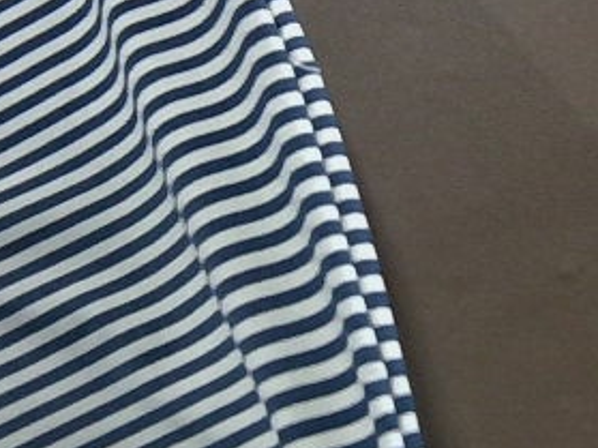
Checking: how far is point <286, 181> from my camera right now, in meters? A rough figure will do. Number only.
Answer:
0.21
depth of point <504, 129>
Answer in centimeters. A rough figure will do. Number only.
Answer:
23
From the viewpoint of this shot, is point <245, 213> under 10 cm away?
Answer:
no
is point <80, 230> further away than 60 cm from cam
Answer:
no
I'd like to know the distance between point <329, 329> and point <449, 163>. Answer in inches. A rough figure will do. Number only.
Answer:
2
